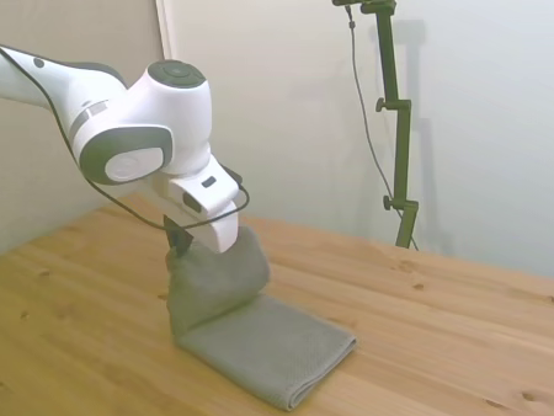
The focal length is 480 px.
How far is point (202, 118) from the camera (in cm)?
58.5
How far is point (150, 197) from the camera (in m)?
0.738
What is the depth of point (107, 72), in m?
0.636
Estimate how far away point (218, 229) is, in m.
0.637
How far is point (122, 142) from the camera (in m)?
0.539
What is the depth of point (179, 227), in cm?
73.4
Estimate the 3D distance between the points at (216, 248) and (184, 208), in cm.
7.1
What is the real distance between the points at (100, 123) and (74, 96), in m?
0.076
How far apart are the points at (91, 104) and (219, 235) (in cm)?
24.0
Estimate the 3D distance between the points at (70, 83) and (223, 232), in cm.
27.6
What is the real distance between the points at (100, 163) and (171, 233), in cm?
25.8
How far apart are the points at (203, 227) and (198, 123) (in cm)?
16.4
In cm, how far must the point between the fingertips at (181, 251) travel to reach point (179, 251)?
2.0
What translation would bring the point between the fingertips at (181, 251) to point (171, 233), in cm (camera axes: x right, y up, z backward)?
-1.4, 3.7, 3.2
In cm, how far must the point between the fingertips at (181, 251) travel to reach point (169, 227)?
6.2
